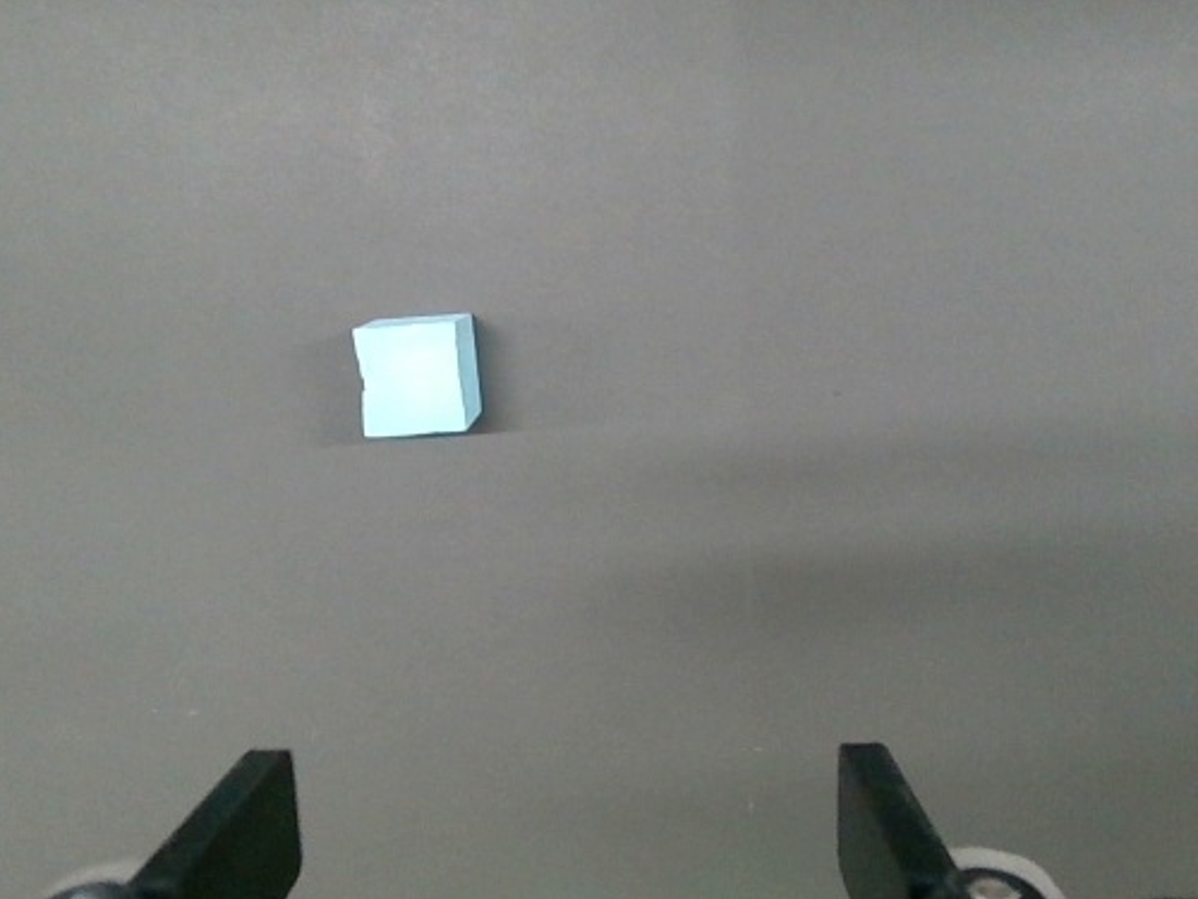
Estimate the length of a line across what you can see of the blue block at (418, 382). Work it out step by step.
Physical span ≈ 6.5 cm
Endpoints: (413, 318), (423, 435)
Span in pixels = √((423 − 413)² + (435 − 318)²) = 117 px
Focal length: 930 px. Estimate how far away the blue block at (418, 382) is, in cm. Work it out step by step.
Depth = focal length × physical span ÷ span in pixels = 930 × 6.5 ÷ 117 = 51.7 cm
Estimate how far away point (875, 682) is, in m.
0.63
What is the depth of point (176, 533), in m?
0.59
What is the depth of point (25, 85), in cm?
53.2
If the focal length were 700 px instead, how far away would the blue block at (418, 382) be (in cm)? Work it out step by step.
Depth = focal length × physical span ÷ span in pixels = 700 × 6.5 ÷ 117 = 38.9 cm
